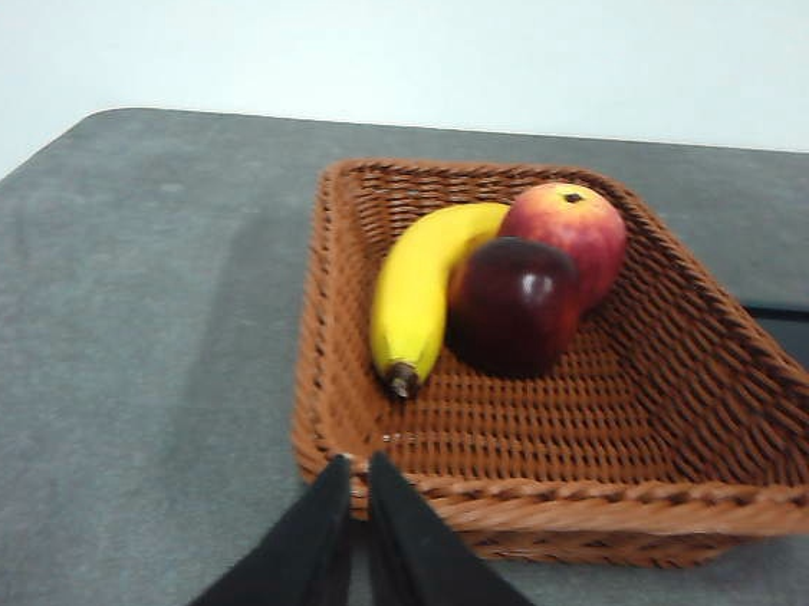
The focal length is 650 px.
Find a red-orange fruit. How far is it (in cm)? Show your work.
Position in the image: (565, 223)
Edges: (525, 191), (615, 277)
Span in the image = sqrt((615 - 525)**2 + (277 - 191)**2) = 124 px
Actual span ~ 6.8 cm
Distance = focal length * actual span / span in the image = 650 * 6.8 / 124 = 35.6 cm
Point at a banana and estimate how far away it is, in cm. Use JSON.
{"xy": [414, 295], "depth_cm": 31.9}
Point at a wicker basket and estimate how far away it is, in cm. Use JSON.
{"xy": [694, 418], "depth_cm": 28.8}
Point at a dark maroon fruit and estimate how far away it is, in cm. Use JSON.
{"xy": [515, 306], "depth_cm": 30.7}
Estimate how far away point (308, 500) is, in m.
0.101
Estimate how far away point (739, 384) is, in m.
0.272
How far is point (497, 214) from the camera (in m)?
0.403
